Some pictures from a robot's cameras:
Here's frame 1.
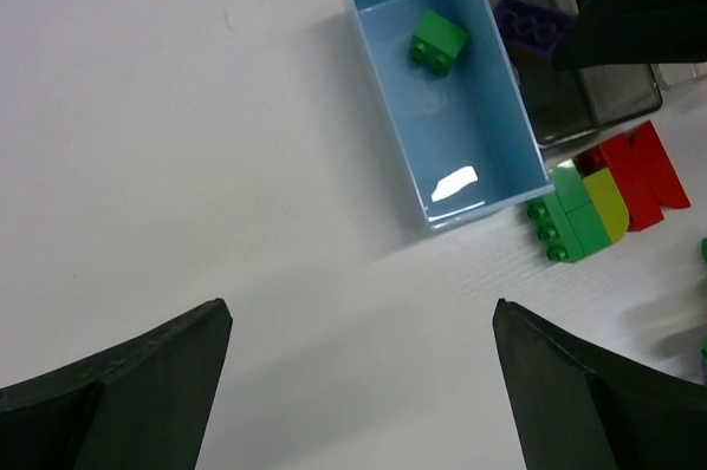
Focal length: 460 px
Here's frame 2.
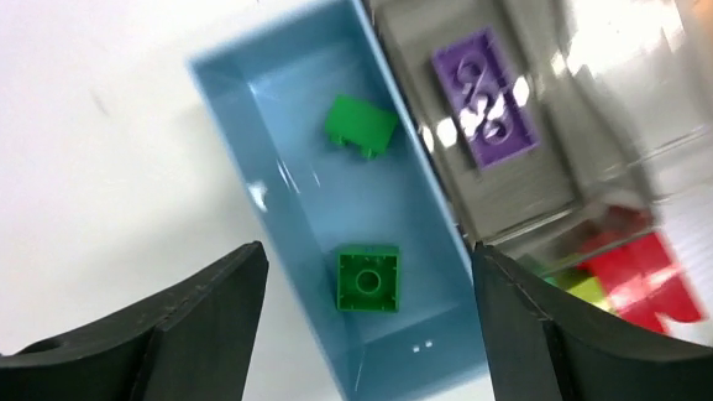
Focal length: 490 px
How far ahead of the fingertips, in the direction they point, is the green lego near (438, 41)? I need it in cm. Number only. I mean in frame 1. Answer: 20.8
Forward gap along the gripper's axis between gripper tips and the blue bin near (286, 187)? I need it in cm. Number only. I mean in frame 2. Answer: 8.7
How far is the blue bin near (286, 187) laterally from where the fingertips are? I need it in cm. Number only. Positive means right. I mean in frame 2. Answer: -4.7
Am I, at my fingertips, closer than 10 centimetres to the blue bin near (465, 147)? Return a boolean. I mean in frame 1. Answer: False
